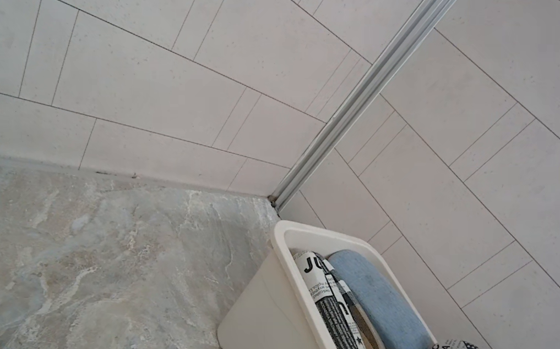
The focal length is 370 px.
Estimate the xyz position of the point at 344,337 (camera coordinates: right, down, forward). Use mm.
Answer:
(68, 165, 375)

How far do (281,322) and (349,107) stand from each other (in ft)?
1.659

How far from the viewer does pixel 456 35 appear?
70.0cm

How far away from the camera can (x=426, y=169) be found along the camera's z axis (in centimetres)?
69.6

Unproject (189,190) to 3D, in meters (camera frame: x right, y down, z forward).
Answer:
(-0.164, 0.032, 0.658)

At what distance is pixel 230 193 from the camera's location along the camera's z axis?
744mm

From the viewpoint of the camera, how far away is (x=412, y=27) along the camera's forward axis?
734 mm

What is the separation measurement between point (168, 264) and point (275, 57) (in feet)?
1.135

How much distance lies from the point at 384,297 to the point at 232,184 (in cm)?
40.1

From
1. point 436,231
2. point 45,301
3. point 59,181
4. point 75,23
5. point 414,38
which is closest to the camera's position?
point 45,301

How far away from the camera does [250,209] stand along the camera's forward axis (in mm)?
739

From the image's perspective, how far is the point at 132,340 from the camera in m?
0.381

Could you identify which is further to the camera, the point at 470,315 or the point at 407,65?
the point at 407,65

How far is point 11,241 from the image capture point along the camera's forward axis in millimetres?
380

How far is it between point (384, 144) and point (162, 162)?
0.422m

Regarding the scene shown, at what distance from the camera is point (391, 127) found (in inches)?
29.48

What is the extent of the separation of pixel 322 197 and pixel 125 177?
1.379 feet

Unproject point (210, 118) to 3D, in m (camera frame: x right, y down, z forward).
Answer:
(-0.118, -0.080, 0.633)

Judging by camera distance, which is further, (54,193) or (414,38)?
(414,38)

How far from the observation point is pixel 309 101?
73.3 centimetres

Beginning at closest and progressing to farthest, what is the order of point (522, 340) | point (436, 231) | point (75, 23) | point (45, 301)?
1. point (45, 301)
2. point (75, 23)
3. point (522, 340)
4. point (436, 231)

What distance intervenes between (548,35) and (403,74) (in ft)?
0.698

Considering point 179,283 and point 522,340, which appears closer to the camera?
point 179,283
